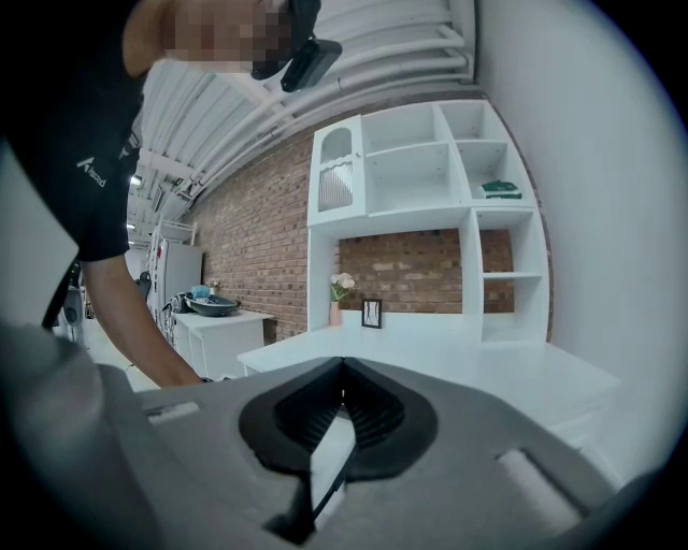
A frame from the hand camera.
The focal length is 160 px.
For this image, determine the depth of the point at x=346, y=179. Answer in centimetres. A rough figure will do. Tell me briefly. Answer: In camera coordinates, the point at x=346, y=179 has a depth of 72 centimetres.
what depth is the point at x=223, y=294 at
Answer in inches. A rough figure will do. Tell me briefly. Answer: The point at x=223, y=294 appears at a camera distance of 66 inches.
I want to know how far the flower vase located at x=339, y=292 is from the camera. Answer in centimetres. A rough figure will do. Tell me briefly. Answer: The flower vase located at x=339, y=292 appears at a camera distance of 91 centimetres.
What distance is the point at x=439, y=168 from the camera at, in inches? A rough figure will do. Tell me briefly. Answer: The point at x=439, y=168 lies at roughly 28 inches from the camera.
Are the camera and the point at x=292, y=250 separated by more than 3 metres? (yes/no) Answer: no
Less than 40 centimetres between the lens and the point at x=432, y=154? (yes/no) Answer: no
